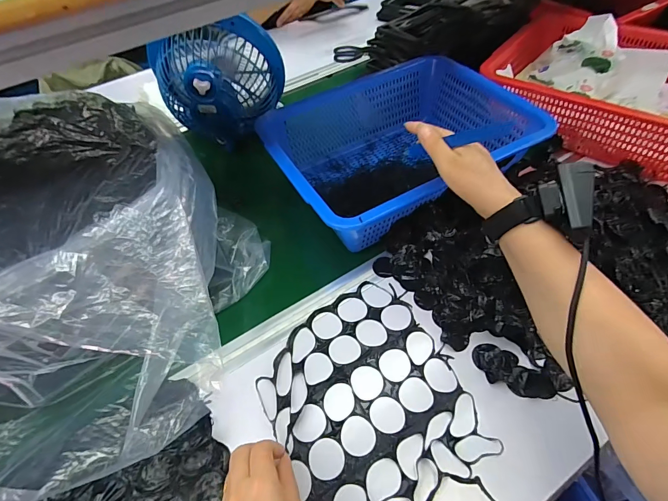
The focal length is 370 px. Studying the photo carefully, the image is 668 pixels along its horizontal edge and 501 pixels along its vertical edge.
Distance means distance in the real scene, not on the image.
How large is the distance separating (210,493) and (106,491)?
0.108 meters

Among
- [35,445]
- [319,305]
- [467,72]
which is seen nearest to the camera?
[35,445]

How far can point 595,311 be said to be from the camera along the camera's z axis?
0.308 metres

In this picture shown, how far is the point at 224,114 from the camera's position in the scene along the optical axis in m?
0.628

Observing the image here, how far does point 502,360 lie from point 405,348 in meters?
0.117

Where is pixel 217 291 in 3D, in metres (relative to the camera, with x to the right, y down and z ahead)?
(-0.165, 0.058, 0.516)

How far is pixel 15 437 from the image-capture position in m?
0.368

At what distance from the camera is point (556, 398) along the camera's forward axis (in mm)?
420

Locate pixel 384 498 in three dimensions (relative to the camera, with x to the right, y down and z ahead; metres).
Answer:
(0.052, 0.252, 0.372)

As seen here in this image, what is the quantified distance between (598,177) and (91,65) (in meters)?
1.446

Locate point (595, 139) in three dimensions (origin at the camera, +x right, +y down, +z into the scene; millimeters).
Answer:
(435, -185, 609)

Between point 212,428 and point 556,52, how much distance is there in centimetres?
86.1

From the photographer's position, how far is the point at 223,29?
0.585 meters

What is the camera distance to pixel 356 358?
46.1 cm

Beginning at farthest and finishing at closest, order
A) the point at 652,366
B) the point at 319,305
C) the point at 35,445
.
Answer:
1. the point at 319,305
2. the point at 35,445
3. the point at 652,366

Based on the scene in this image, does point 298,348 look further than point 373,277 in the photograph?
No

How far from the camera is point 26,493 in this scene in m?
0.299

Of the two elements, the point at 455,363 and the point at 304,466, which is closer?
the point at 304,466

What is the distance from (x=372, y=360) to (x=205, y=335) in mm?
207

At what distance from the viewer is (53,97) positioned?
48.6 centimetres

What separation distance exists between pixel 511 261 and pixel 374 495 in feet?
0.907

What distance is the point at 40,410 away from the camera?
38.7cm

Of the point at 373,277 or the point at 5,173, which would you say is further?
the point at 373,277
